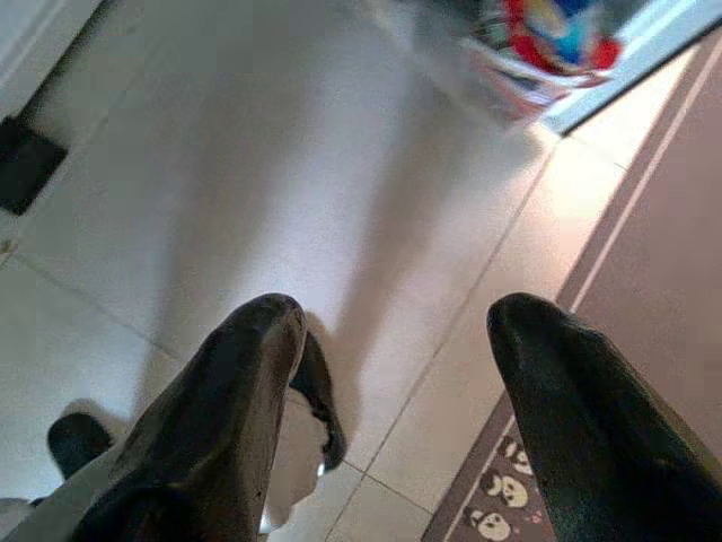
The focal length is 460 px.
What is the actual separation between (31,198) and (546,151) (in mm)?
770

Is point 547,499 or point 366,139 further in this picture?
point 366,139

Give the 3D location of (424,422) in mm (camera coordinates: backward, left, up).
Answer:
(-665, -93, -230)

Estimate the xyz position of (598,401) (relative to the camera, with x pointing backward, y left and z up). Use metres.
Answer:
(-0.065, -0.034, -0.020)

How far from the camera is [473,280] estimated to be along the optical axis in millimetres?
679

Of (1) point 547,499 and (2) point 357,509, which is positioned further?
(2) point 357,509

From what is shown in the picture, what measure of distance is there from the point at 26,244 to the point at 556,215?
782mm

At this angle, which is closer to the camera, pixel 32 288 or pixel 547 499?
pixel 547 499

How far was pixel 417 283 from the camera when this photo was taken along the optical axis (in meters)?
0.676

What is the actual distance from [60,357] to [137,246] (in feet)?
0.624

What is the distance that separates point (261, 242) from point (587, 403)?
0.633 meters

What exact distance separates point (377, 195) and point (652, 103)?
462 mm

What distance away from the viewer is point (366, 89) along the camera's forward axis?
68.8 centimetres

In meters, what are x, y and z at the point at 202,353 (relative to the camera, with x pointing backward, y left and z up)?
(-0.075, 0.026, -0.015)

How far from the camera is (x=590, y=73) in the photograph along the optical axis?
0.444 metres

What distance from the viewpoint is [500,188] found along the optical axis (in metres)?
0.691

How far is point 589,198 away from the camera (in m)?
0.695

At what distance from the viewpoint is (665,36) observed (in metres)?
0.423

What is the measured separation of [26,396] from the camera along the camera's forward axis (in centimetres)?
64.5

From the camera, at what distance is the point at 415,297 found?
0.676 m

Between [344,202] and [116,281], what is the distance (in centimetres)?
34.9
